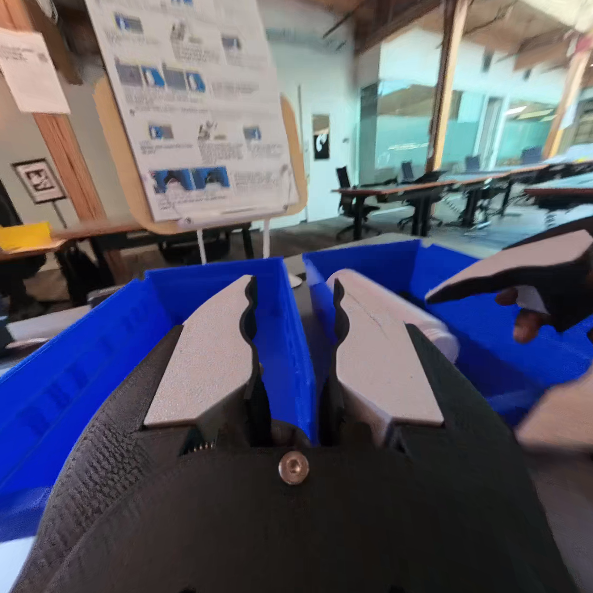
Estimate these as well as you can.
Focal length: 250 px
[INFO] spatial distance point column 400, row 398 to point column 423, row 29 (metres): 7.18
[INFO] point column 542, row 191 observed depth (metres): 1.36
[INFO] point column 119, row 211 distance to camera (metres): 4.79
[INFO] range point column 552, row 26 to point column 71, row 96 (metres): 8.99
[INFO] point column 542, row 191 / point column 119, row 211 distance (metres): 5.95
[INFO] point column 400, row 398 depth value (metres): 0.07
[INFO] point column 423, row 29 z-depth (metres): 4.64
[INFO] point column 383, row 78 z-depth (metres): 4.60
